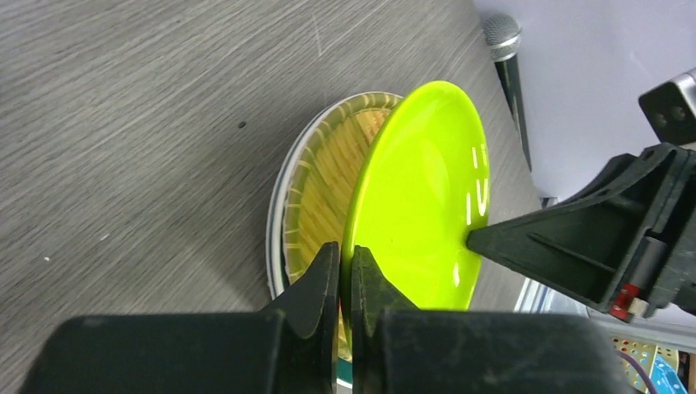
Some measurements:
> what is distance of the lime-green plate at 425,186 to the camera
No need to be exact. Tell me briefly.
The lime-green plate at 425,186 sits 0.20m from the camera.
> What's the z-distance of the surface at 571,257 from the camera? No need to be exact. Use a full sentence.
The camera sees the surface at 571,257 at a depth of 0.22m.
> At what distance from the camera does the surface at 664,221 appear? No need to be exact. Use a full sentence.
In this image, the depth of the surface at 664,221 is roughly 0.20m.
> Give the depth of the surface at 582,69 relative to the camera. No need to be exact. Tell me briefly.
The surface at 582,69 is at a depth of 0.44m.
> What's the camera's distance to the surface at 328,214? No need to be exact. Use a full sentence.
The distance from the camera to the surface at 328,214 is 0.22m.
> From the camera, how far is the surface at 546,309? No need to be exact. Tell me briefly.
The surface at 546,309 lies at roughly 0.54m from the camera.
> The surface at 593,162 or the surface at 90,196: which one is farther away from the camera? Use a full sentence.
Given the surface at 593,162 and the surface at 90,196, the farther one from the lens is the surface at 593,162.
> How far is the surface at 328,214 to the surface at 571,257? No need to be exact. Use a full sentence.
In the real scene, the surface at 328,214 and the surface at 571,257 are separated by 0.15m, point to point.
